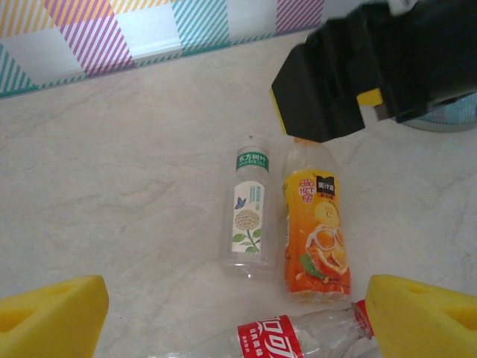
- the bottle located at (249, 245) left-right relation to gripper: Right
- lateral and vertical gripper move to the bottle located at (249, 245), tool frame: 0.014 m to the right, 0.105 m down
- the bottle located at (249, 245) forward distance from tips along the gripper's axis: 0.154 m
